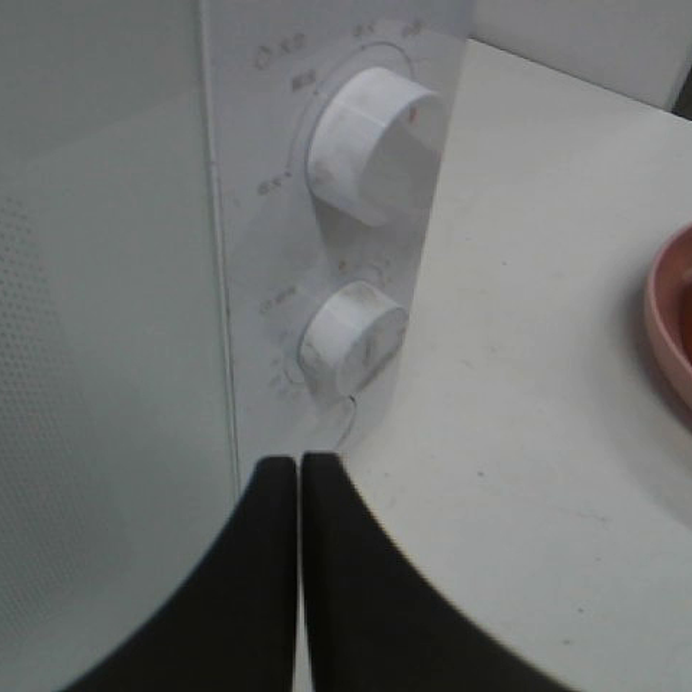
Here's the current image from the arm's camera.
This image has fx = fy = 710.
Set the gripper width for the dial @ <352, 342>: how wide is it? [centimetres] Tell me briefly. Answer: The real-world width of the dial @ <352, 342> is close to 4cm.
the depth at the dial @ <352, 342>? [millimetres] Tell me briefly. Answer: Relative to the camera, the dial @ <352, 342> sits at a depth of 238mm.
